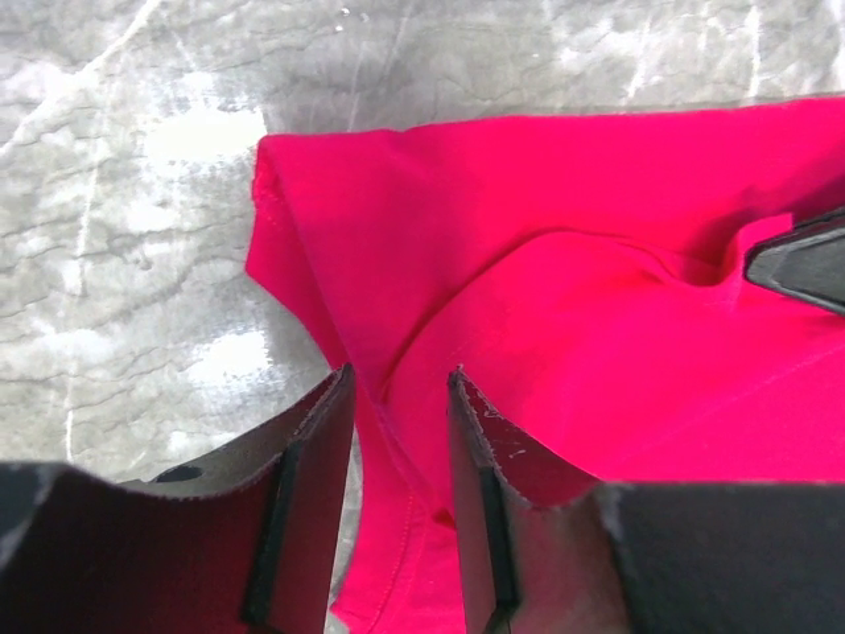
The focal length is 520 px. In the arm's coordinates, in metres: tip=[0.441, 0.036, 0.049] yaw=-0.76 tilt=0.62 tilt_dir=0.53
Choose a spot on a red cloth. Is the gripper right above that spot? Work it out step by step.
Red cloth: at (552, 254)
Where the gripper would land: (390, 356)
Gap right in the picture ≈ 0.055 m
Gap up in the picture ≈ 0.033 m
Picture right, in the arm's axes = (cos(yaw), sin(yaw)) = (cos(-0.76), sin(-0.76)) = (0.725, -0.689)
Picture up, in the arm's axes = (-sin(yaw), cos(yaw)) = (0.689, 0.725)
Move = gap right * picture right + gap up * picture up = 0.055 * (0.725, -0.689) + 0.033 * (0.689, 0.725) = (0.063, -0.014) m
New position = tip + move = (0.441, 0.036) + (0.063, -0.014) = (0.504, 0.022) m
Distance to move = sqrt(0.063^2 + (-0.014)^2) = 0.065 m
Lined up (within 0.02 m)? 0.065 >= 0.02, so no
